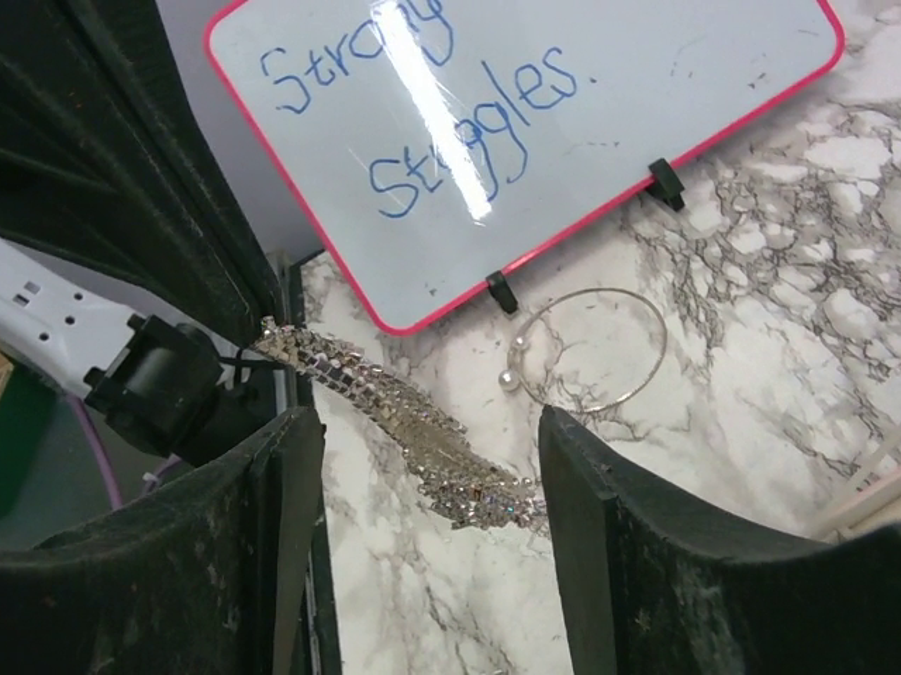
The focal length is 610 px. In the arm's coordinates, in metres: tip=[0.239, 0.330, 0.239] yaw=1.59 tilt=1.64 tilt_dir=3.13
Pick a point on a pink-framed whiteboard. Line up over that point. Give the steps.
Pink-framed whiteboard: pixel (525, 127)
Spot straight below the gripper: (632, 673)
Gap right in the image ≈ 0.015 m, after correcting for the viewing angle (in raw pixels, the point is left of the landing spot)
Gap up in the image ≈ 0.358 m
Image right, in the arm's axes = (cos(yaw), sin(yaw)) = (cos(1.59), sin(1.59)) = (-0.019, 1.000)
Image up, in the arm's axes = (-sin(yaw), cos(yaw)) = (-1.000, -0.019)
Move = gap right × image right + gap up × image up = 0.015 × (-0.019, 1.000) + 0.358 × (-1.000, -0.019) = (-0.358, 0.008) m
New position = tip + move = (0.239, 0.330) + (-0.358, 0.008) = (-0.119, 0.338) m
Length of the move = √((-0.358)² + 0.008²) = 0.358 m
Already lined up (within 0.02 m)? 0.358 ≥ 0.02, so no
